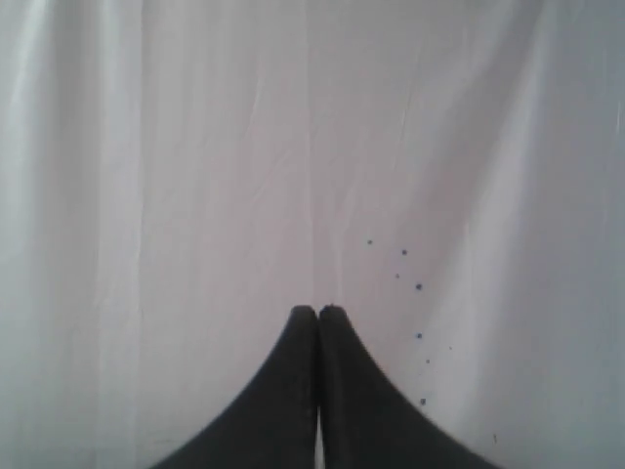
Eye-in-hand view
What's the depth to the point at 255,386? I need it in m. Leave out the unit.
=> 0.079
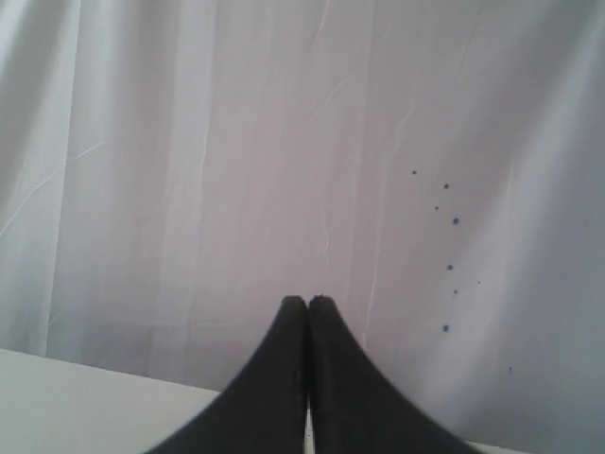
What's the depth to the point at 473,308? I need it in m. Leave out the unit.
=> 0.720
